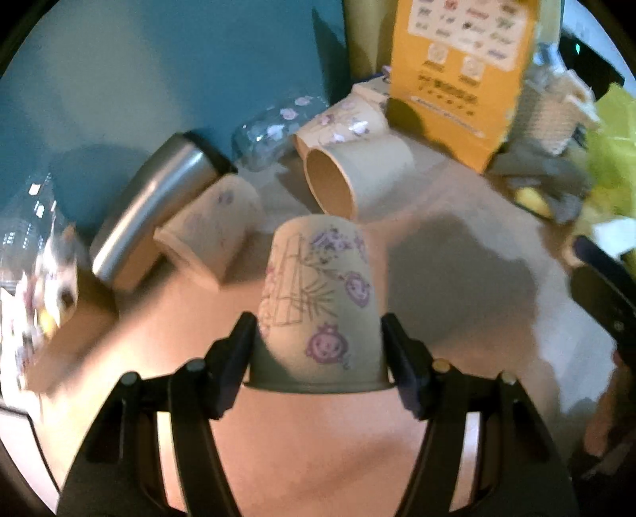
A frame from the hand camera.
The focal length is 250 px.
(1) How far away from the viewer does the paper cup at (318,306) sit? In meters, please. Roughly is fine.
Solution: 0.09
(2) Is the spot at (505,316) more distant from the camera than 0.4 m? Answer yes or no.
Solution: no
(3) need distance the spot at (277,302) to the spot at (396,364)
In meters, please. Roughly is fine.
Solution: 0.05
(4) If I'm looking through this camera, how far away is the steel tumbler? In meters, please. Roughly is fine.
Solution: 0.18
